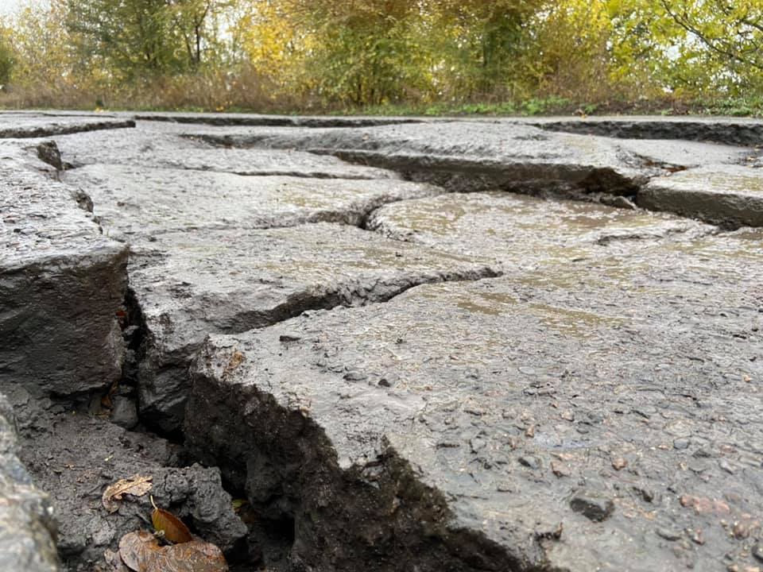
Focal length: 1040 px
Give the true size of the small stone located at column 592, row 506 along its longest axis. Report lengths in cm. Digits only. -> 2.3
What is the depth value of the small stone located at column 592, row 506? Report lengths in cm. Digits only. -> 54.4
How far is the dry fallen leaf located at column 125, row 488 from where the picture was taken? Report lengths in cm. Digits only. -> 70.5
